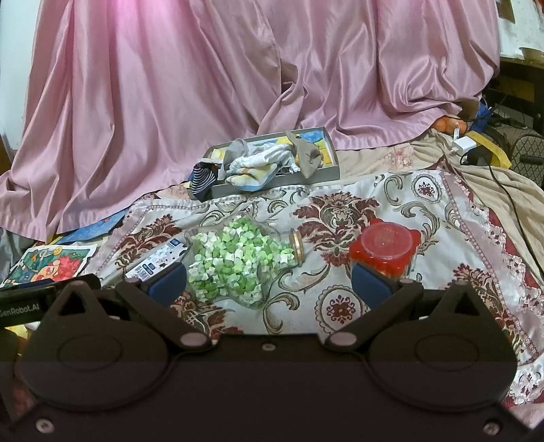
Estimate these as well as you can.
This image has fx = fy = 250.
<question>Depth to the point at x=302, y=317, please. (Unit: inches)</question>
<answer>10.2 inches</answer>
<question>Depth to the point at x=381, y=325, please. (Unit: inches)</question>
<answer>2.5 inches</answer>
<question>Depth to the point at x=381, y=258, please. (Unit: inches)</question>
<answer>9.8 inches</answer>
